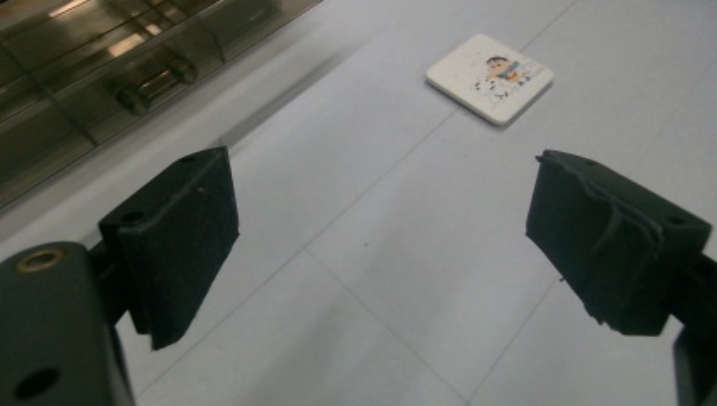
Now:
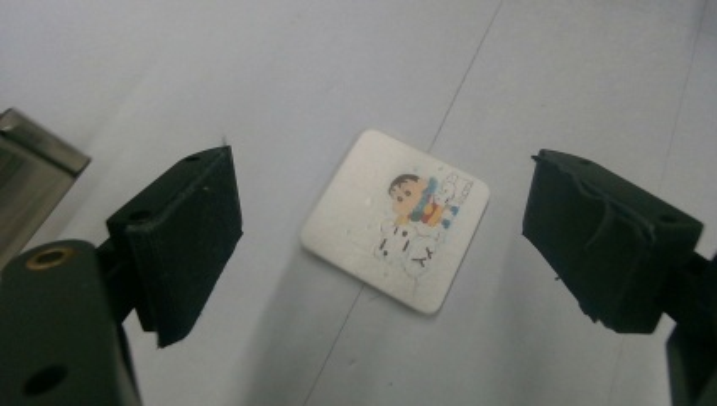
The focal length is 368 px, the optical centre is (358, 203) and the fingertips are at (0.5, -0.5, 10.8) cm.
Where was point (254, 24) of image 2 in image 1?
out of view
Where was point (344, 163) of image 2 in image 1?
[462, 45]
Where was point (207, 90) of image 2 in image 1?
out of view
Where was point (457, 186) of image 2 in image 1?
[532, 68]
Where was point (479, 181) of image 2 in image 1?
[548, 69]
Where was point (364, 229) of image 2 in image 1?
[467, 76]
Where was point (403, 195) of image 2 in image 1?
[495, 65]
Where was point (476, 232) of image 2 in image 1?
[539, 96]
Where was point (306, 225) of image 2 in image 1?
[431, 67]
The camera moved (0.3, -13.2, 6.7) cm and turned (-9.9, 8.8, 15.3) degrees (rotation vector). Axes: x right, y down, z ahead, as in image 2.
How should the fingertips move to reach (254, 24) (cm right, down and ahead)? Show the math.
Match in image 1: out of view, so can't triangulate
Depth: about 17.8 cm
Right of the camera = (x - centre x) * depth / focal length = (254 - 358) * 17.8 / 368 = -5.0 cm
Down from the camera = (y - centre y) * depth / focal length = (24 - 203) * 17.8 / 368 = -8.7 cm
From the fingertips = (right, down, depth) - fingertips = (-5.0, -8.7, 17.8) - (0.5, -0.5, 10.8) = (-5.5, -8.2, 7.0) cm
Between the fingers? no
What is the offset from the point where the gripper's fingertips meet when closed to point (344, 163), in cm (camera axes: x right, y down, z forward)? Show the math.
Match in image 1: (462, 45)
Lens distortion: small
Corrected for the turn = (462, 45) rotated by (9.9, -8.8, -15.3) degrees = (354, -49)
Shift in y = -49 - 163 = -212 px
Pixels from centre = -49 - 203 = -252 px
Depth = (focal length * move down - pixels from centre * move ahead) / shift = (368 * (-13.2) - (-252) * 6.7) / (-212) = (-4857.6 - (-1688.4)) / (-212) = -3169.2 / (-212) = 14.9 cm
Right of the camera = (x - centre x) * depth / focal length = (344 - 358) * 14.9 / 368 = -0.6 cm
Down from the camera = (y - centre y) * depth / focal length = (163 - 203) * 14.9 / 368 = -1.6 cm
From the fingertips = (right, down, depth) - fingertips = (-0.6, -1.6, 14.9) - (0.5, -0.5, 10.8) = (-1.1, -1.1, 4.1) cm
Between the fingers? no
